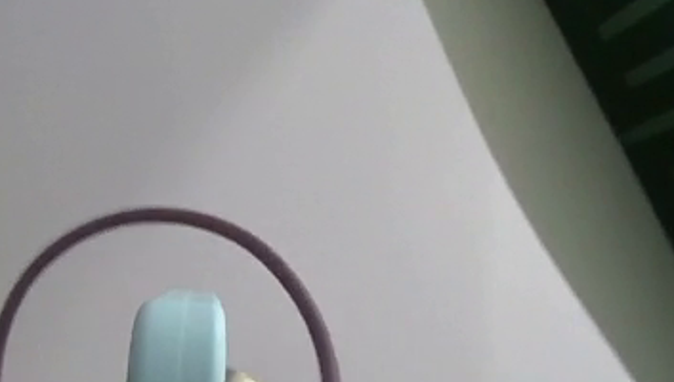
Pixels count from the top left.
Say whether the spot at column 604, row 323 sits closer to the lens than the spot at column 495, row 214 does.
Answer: No
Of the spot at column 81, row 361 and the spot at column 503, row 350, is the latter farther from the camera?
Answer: Yes
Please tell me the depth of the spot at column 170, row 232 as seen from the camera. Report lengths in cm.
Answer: 86
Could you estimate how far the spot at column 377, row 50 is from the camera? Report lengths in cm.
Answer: 98
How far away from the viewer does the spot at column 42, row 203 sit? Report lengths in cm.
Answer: 84
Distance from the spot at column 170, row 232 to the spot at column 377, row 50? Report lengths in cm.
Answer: 32
